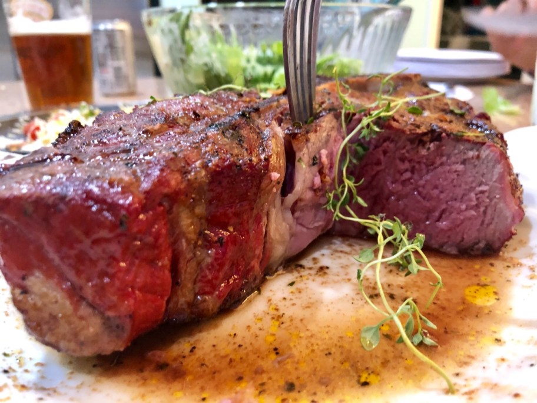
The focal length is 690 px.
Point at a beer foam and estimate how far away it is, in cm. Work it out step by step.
Position in the image: (48, 26)
Edge pixels: (8, 26), (90, 26)
Apparent span = 90 − 8 = 82 px
Real span ≈ 8.5 cm
Distance from the camera = focal length × real span / apparent span = 690 × 8.5 / 82 = 71.5 cm
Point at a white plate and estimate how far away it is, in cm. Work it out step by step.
Position in the image: (451, 64)
Edge pixels: (395, 60), (509, 68)
Apparent span = √((509 − 395)² + (68 − 60)²) = 114 px
Real span ≈ 14.9 cm
Distance from the camera = focal length × real span / apparent span = 690 × 14.9 / 114 = 90.2 cm
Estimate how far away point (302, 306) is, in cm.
40.0
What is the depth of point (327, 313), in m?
0.39
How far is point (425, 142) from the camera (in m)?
0.45
